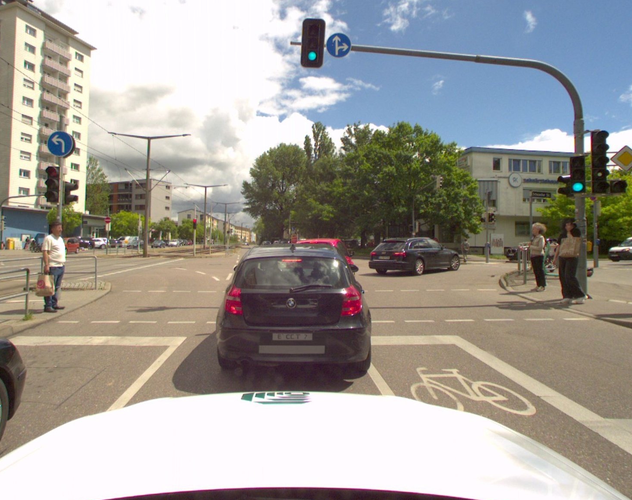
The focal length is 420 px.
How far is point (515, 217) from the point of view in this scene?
151 ft

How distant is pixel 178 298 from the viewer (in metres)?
9.87

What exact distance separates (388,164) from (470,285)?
1075 inches

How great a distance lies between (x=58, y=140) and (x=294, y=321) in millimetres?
8094

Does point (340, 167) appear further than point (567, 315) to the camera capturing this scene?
Yes

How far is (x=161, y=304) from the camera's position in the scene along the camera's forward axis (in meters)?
8.97

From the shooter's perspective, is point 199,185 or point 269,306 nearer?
point 269,306

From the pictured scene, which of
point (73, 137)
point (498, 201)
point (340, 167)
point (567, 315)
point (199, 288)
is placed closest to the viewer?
point (567, 315)

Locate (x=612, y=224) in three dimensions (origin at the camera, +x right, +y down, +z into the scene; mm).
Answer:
(28224, -2538, 44006)

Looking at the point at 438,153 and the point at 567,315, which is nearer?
the point at 567,315

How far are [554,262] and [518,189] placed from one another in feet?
127

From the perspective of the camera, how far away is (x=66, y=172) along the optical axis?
65978 millimetres

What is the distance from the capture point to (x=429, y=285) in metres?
13.1

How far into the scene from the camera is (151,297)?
402 inches

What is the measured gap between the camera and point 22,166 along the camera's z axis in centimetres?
5840

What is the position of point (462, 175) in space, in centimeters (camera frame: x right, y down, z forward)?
(1309, -677, 3976)

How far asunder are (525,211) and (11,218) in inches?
2515

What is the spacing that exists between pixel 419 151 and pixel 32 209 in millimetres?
52439

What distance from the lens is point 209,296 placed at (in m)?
10.3

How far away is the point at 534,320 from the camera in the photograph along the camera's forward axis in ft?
25.1

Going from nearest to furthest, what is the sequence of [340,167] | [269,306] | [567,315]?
[269,306]
[567,315]
[340,167]

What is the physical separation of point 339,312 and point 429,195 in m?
32.5

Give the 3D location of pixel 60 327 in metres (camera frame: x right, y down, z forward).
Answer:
(-4.34, 1.29, 6.70)
